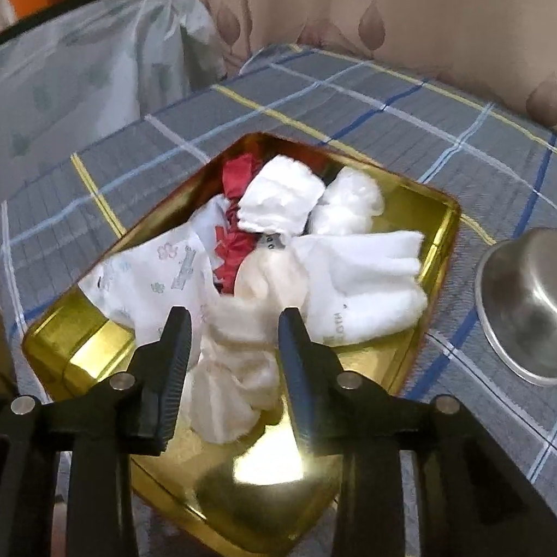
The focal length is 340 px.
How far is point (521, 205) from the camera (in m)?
0.230
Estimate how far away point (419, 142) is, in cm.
30.7
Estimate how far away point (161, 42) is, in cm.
72.8
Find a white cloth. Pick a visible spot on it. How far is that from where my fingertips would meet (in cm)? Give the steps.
Where the fingertips would meet: pixel (236, 324), depth: about 12.9 cm
White cloth: pixel (349, 203), depth: about 20.5 cm
Forward = object depth - fingertip depth = 20.5 - 12.9 = 7.6 cm
Right of the fingertips: about 7.2 cm
Down from the fingertips: about -5.4 cm
Distance = sqrt(forward^2 + right^2 + down^2) = sqrt(7.6^2 + 7.2^2 + (-5.4)^2) = 11.8 cm
